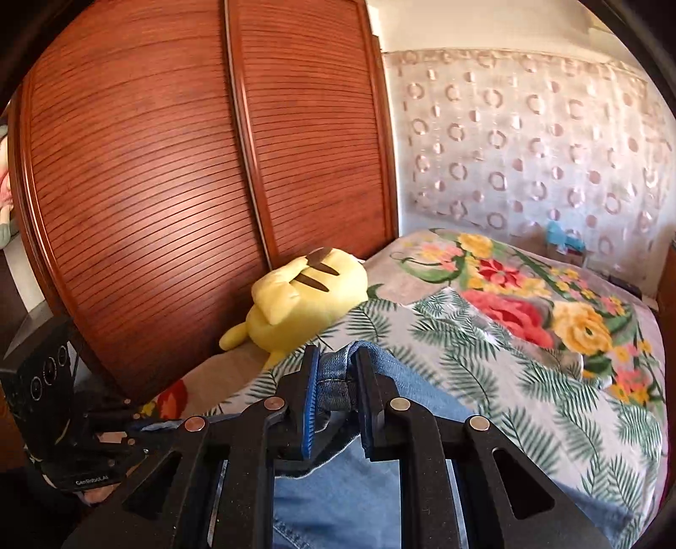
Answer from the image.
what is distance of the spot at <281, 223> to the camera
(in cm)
83.8 cm.
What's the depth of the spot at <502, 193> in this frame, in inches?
61.1 in.
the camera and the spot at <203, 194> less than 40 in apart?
Yes.
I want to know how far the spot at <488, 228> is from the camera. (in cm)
176.5 cm.
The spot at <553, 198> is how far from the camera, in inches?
50.7 in.
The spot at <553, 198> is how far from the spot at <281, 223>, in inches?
70.0 in.
